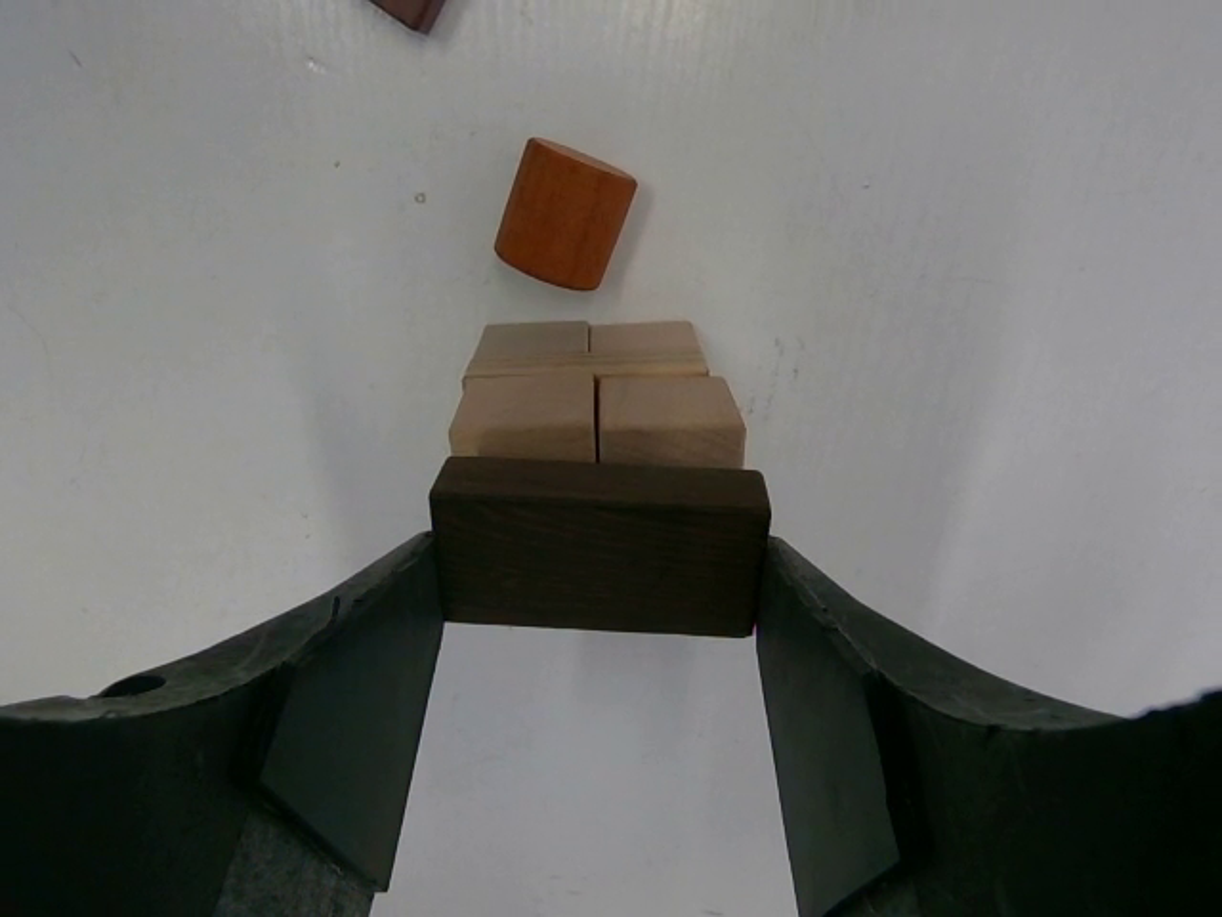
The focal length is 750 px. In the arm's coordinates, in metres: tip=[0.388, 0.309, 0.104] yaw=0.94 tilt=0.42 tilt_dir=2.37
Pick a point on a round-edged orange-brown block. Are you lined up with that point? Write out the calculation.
Round-edged orange-brown block: pixel (566, 211)
Spot straight below the gripper: (599, 547)
Error right in the picture ≈ -0.006 m
Error up in the picture ≈ 0.055 m
Picture right, in the arm's axes = (cos(yaw), sin(yaw)) = (cos(0.94), sin(0.94)) = (0.590, 0.808)
Picture up, in the arm's axes = (-sin(yaw), cos(yaw)) = (-0.808, 0.590)
Move = error right × picture right + error up × picture up = -0.006 × (0.590, 0.808) + 0.055 × (-0.808, 0.590) = (-0.048, 0.028) m
Target = tip + move = (0.388, 0.309) + (-0.048, 0.028) = (0.340, 0.337) m
Distance to move = √((-0.048)² + 0.028²) = 0.056 m
Lined up (within 0.02 m)? 0.056 ≥ 0.02, so no
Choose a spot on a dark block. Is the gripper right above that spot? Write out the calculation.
Dark block: pixel (545, 543)
Spot straight below the gripper: (599, 547)
Error right in the picture ≈ -0.010 m
Error up in the picture ≈ 0.007 m
Picture right, in the arm's axes = (cos(yaw), sin(yaw)) = (cos(0.94), sin(0.94)) = (0.590, 0.808)
Picture up, in the arm's axes = (-sin(yaw), cos(yaw)) = (-0.808, 0.590)
Move = error right × picture right + error up × picture up = -0.010 × (0.590, 0.808) + 0.007 × (-0.808, 0.590) = (-0.012, -0.004) m
Target = tip + move = (0.388, 0.309) + (-0.012, -0.004) = (0.376, 0.305) m
Distance to move = √((-0.012)² + (-0.004)²) = 0.013 m
Lined up (within 0.02 m)? 0.013 < 0.02, so yes
